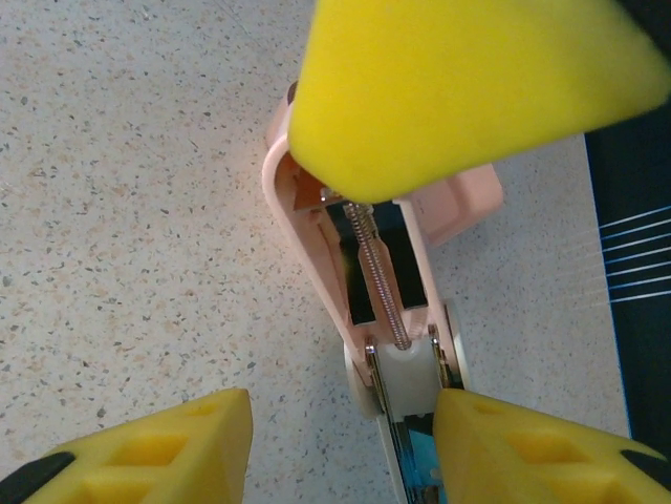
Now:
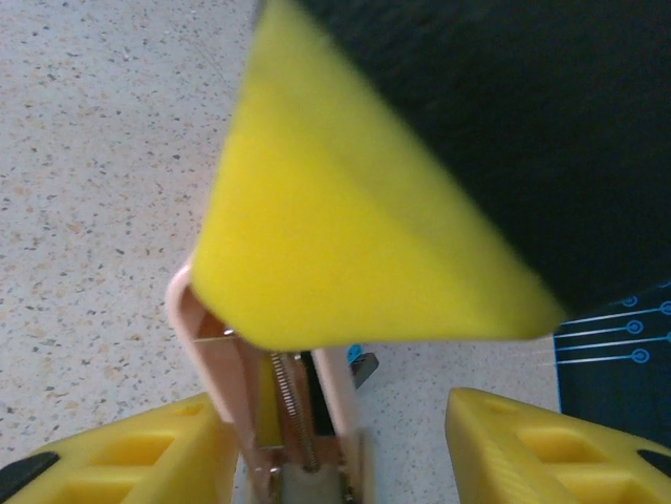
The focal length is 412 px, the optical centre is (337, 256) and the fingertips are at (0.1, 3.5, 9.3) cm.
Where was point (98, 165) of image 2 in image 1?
[133, 127]
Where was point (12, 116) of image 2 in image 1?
[46, 84]
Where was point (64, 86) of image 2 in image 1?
[91, 51]
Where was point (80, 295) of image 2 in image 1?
[132, 255]
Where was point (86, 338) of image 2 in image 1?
[144, 295]
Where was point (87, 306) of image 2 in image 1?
[141, 265]
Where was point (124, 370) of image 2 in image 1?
[182, 324]
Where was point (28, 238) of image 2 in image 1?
[79, 203]
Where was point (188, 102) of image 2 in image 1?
[212, 57]
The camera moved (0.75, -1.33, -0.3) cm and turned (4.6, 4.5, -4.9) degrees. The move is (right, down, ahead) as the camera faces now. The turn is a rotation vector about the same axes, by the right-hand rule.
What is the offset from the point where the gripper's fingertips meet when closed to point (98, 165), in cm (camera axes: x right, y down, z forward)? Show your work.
Same point in image 1: (133, 127)
Lens distortion: small
Without the rotation = (133, 127) rotated by (-4.6, -4.5, 4.9) degrees = (107, 139)
Parallax in y = 139 − 165 = -26 px
Pixels from centre = 139 − 256 = -117 px
Depth = (focal length × move down − pixels from centre × move ahead) ÷ parallax = (412 × (-1.33) − (-117) × (-0.3)) ÷ (-26) = (-547.96 − 35.1) ÷ (-26) = -583.06 ÷ (-26) = 22.4 cm
Right of the camera ≈ -13.2 cm
Down from the camera ≈ -5.0 cm
Offset = (right, down, depth) − fingertips = (-13.2, -5.0, 22.4) − (0.1, 3.5, 9.3) = (-13.3, -8.5, 13.1) cm
Between the fingers? no
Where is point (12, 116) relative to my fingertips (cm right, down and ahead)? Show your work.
Same point in image 1: (46, 84)
Lens distortion: small
Without the rotation = (46, 84) rotated by (-4.6, -4.5, 4.9) degrees = (21, 87)
Parallax in y = 87 − 116 = -29 px
Pixels from centre = 87 − 256 = -169 px
Depth = (focal length × move down − pixels from centre × move ahead) ÷ parallax = (412 × (-1.33) − (-169) × (-0.3)) ÷ (-29) = (-547.96 − 50.7) ÷ (-29) = -598.66 ÷ (-29) = 20.6 cm
Right of the camera ≈ -16.5 cm
Down from the camera ≈ -7.1 cm
Offset = (right, down, depth) − fingertips = (-16.5, -7.1, 20.6) − (0.1, 3.5, 9.3) = (-16.6, -10.6, 11.3) cm
Between the fingers? no
